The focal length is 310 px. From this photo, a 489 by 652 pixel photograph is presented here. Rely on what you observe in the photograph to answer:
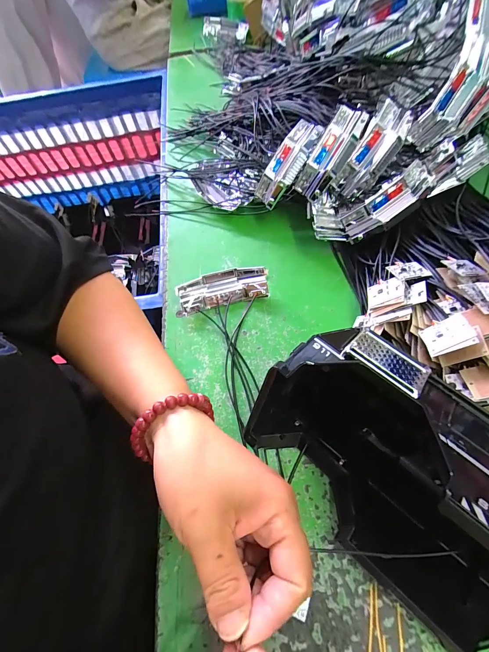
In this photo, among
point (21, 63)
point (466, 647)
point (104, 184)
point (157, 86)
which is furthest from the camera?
point (21, 63)

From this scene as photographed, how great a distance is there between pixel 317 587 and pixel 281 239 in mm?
339

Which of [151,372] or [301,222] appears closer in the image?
[151,372]

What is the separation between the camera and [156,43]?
3.362 ft

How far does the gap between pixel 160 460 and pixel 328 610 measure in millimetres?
171

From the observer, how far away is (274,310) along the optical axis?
336mm

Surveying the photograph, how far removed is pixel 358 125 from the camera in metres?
0.31

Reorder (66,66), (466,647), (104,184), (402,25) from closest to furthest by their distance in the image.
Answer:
(466,647)
(402,25)
(104,184)
(66,66)

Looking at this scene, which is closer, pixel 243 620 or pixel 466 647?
pixel 243 620

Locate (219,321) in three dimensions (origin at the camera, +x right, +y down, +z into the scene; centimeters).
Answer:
(-2.8, -0.5, 33.5)

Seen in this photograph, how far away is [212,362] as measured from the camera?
1.024 ft

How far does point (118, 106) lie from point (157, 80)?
0.12m

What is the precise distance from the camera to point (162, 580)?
23.1 cm

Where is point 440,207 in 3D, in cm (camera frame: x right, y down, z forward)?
(21.8, -13.2, 33.9)

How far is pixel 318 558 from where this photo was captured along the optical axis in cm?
22.9

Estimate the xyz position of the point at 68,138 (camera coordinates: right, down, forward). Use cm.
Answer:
(-45.2, -48.0, 78.2)

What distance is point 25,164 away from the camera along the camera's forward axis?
2.722 ft

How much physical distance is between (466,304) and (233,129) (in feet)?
1.22

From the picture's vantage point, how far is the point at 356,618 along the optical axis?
0.694 ft

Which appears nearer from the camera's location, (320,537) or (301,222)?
(320,537)

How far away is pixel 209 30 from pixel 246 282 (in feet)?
2.18

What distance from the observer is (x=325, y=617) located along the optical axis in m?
0.21
